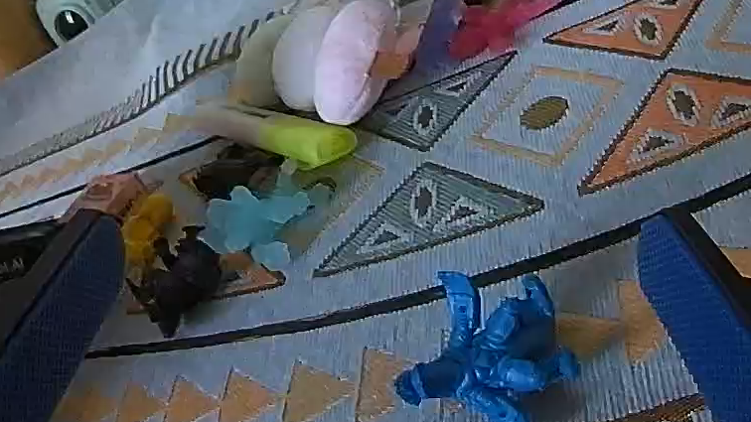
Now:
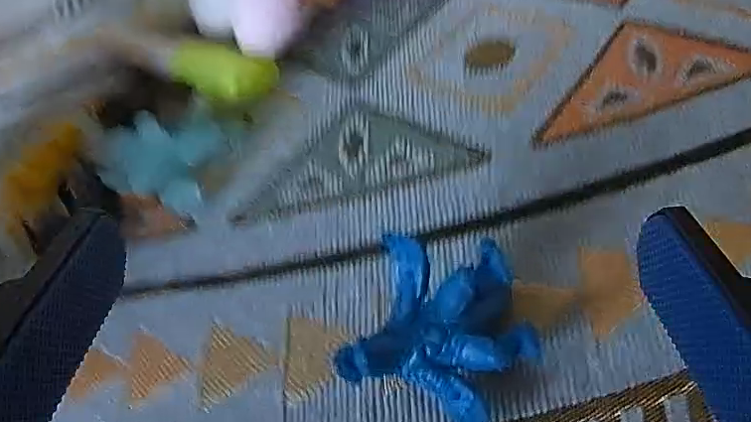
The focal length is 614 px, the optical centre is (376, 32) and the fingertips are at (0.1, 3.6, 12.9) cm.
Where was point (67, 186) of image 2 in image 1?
[168, 247]
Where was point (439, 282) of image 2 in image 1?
[488, 314]
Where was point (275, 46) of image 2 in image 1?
[350, 115]
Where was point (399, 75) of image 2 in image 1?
[464, 138]
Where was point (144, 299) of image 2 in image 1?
[237, 343]
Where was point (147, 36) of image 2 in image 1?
[238, 113]
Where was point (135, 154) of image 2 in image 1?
[230, 219]
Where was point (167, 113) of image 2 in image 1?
[259, 183]
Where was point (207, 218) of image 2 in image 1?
[294, 273]
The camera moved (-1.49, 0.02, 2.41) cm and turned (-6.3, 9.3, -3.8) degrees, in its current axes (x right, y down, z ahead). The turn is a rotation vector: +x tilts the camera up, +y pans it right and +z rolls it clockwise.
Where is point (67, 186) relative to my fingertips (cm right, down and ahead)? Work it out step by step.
In image 1: (168, 247)
Lens distortion: too large to triangulate
Depth ~ 21.1 cm
Right of the camera ~ -12.0 cm
Down from the camera ~ 5.9 cm
From the fingertips = (right, down, depth) - fingertips = (-12.0, 5.9, 21.1) - (0.1, 3.6, 12.9) = (-12.1, 2.3, 8.2) cm
If I closed now, would that point be between the fingertips? no
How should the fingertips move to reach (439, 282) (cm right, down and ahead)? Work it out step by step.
In image 1: (488, 314)
Lens distortion: too large to triangulate
Depth ~ 15.9 cm
Right of the camera ~ 1.7 cm
Down from the camera ~ 6.9 cm
From the fingertips = (right, down, depth) - fingertips = (1.7, 6.9, 15.9) - (0.1, 3.6, 12.9) = (1.6, 3.3, 3.0) cm
If I closed now, would that point be between the fingertips? no
